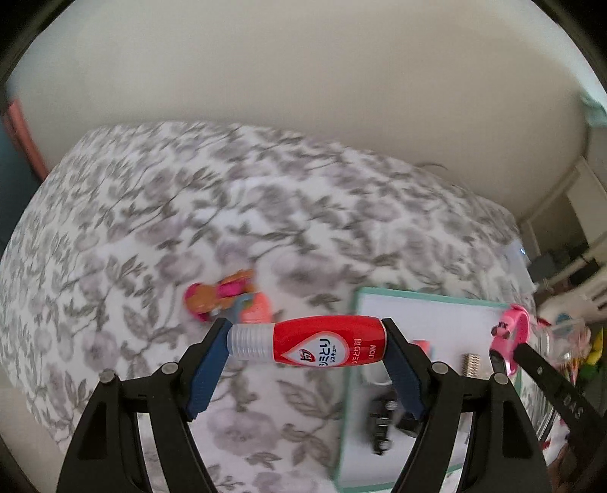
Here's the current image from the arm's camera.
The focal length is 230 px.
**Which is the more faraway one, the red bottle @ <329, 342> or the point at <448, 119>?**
The more distant is the point at <448, 119>.

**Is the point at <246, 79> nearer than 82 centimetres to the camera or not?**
yes

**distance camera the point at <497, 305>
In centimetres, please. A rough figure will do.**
The camera is 26 centimetres from the point at <497, 305>.

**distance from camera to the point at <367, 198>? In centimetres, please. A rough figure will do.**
Approximately 35 centimetres.

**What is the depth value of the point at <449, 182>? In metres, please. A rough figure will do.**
About 0.41 metres from the camera.

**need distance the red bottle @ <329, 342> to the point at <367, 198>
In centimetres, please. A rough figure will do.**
31 centimetres

